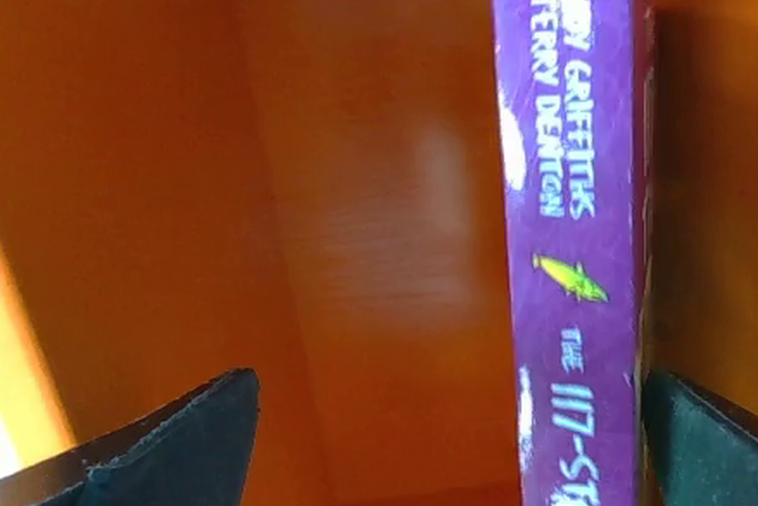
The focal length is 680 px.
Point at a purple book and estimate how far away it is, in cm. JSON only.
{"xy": [574, 16], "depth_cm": 11.3}
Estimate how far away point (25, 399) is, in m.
0.12
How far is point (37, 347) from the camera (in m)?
0.12
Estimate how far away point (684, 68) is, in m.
0.17
